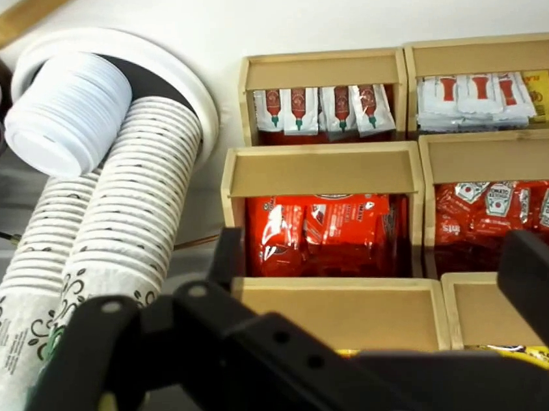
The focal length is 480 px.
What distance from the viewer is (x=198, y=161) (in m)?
0.578

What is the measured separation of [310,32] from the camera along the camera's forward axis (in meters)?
0.476

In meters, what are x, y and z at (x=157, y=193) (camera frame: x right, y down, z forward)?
(-0.113, -0.011, 0.462)

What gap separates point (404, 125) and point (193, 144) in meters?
0.230

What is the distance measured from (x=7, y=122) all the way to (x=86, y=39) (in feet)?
0.381

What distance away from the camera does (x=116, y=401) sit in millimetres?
88

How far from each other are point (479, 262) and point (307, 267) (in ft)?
0.477

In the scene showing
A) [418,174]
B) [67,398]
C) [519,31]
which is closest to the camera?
[67,398]

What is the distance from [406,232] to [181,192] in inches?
9.12

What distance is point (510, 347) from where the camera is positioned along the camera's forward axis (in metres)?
0.294

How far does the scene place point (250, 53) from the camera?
0.500 m

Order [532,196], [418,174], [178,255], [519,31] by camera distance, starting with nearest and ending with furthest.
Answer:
[418,174]
[532,196]
[519,31]
[178,255]

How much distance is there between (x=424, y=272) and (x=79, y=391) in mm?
348

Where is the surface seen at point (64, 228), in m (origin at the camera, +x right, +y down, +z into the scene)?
(-0.207, 0.023, 0.472)

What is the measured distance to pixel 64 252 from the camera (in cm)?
45.9

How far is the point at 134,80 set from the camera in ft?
1.718

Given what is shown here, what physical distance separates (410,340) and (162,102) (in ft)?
1.194

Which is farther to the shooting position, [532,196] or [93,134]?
[93,134]

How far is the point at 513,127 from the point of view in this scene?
1.422 feet

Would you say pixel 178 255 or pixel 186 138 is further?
pixel 178 255

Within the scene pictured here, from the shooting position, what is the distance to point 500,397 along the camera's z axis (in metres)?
0.085

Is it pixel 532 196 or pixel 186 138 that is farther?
pixel 186 138

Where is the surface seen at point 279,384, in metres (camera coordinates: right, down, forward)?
(0.001, 0.031, 0.082)
